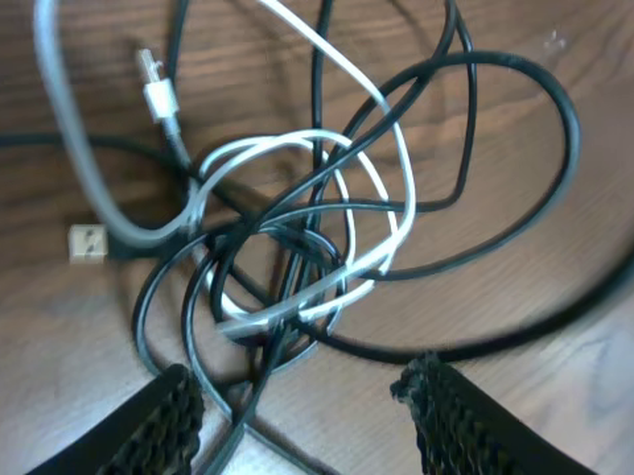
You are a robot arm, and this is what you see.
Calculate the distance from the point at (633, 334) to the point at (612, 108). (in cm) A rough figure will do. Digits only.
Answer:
19
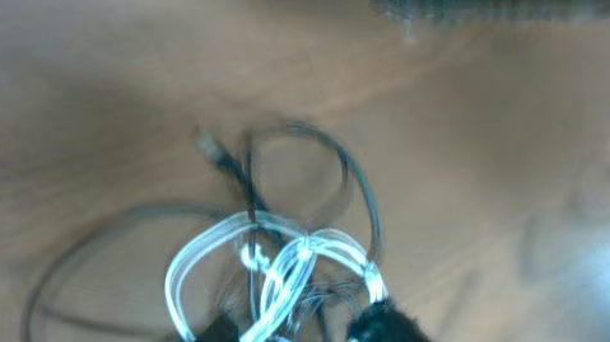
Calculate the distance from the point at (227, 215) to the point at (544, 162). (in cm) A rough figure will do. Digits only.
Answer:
32
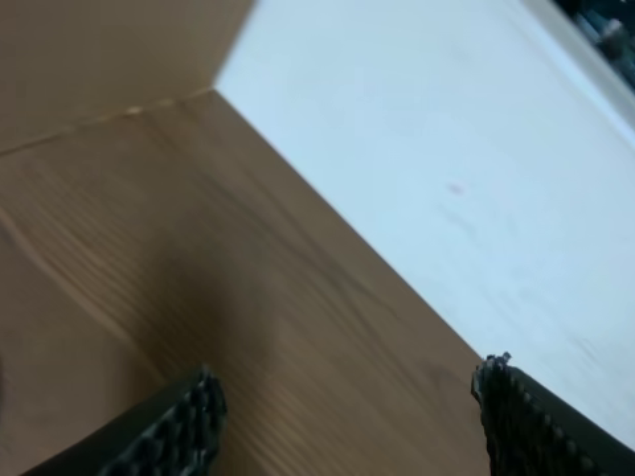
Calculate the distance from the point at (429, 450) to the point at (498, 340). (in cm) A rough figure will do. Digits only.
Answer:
21
